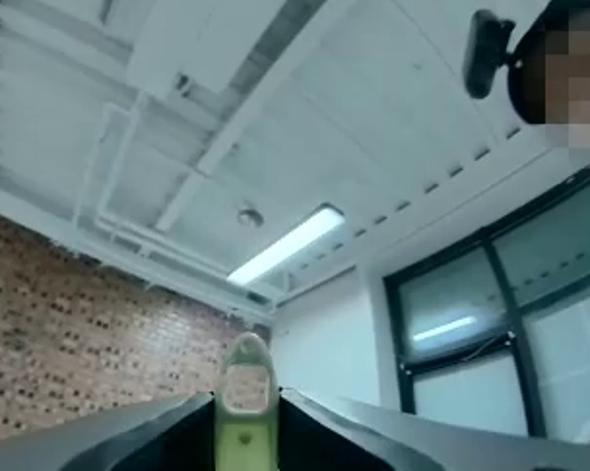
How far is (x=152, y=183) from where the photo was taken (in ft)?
7.106

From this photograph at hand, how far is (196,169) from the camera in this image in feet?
6.163

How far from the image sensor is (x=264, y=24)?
3.708 feet

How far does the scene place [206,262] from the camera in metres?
2.572

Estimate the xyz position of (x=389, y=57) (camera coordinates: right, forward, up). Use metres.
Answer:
(0.561, 1.547, 1.006)

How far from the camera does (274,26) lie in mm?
1400

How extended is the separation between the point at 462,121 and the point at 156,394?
3.103 meters

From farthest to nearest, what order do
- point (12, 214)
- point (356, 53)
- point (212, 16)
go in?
point (12, 214) > point (356, 53) > point (212, 16)

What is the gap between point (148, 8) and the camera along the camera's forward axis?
104.1cm

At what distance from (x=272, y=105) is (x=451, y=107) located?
1147 mm

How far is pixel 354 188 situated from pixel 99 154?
1.960 m

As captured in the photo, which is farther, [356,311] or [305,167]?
[356,311]

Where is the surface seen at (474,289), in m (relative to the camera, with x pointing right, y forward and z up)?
(1.409, 2.177, -0.406)

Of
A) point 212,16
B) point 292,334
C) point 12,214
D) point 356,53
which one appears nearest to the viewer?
point 212,16

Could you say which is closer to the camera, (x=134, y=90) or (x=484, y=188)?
(x=134, y=90)

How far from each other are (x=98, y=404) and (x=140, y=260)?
4.371 ft

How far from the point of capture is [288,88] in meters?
1.684

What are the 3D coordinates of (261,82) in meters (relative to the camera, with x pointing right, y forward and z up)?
(-0.160, 1.484, 0.827)

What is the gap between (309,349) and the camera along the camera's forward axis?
270.8 centimetres

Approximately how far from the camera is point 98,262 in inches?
89.51

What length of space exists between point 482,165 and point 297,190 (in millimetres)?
1402

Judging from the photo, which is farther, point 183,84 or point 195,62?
point 183,84

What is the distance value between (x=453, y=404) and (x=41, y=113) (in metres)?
3.668
